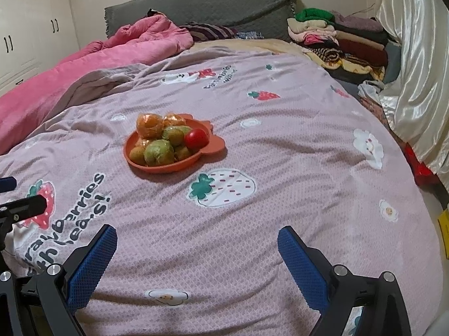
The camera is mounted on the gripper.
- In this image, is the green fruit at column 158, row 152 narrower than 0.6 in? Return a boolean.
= false
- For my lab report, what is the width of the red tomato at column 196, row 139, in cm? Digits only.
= 3.1
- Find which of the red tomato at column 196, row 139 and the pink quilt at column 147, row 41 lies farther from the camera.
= pink quilt
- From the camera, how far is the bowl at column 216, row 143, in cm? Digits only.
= 26.9
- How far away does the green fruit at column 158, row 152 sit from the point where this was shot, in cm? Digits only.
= 24.5
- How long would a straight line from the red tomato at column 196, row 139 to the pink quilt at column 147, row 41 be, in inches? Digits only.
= 32.1
